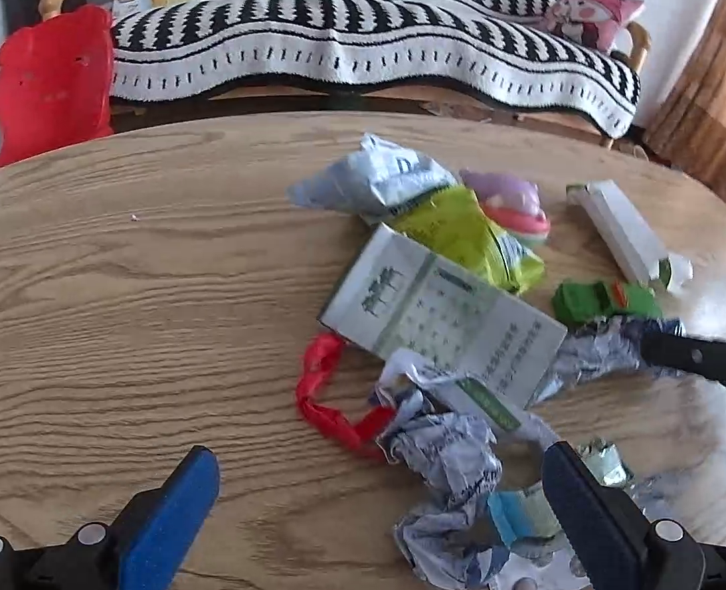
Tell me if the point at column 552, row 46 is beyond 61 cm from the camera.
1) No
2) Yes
2) Yes
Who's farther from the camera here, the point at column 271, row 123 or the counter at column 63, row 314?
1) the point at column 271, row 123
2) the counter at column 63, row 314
1) the point at column 271, row 123
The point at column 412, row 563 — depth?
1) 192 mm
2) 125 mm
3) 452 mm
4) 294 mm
2) 125 mm
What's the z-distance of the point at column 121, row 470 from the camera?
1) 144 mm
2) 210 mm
1) 144 mm
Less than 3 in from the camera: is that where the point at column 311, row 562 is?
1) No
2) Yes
1) No
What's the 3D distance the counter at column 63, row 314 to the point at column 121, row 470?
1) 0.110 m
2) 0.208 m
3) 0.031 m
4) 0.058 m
1) 0.110 m
